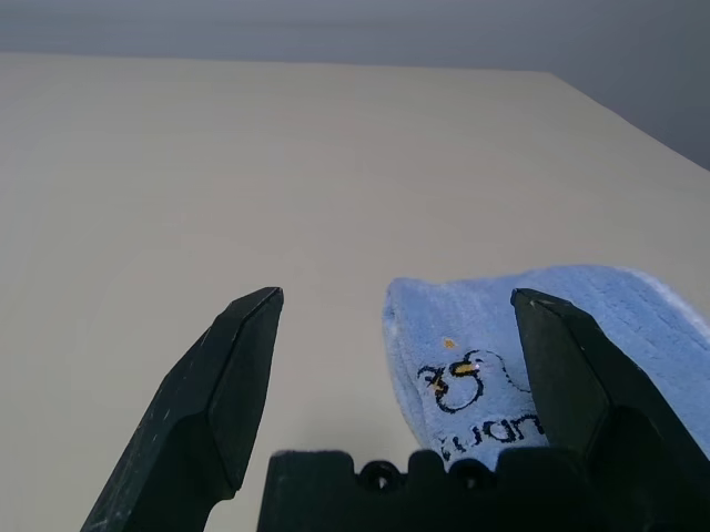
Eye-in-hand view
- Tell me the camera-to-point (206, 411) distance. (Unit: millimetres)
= 76
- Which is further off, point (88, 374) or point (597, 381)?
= point (88, 374)
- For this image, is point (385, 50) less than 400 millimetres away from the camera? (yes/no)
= no
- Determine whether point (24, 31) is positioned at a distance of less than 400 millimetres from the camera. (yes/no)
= no
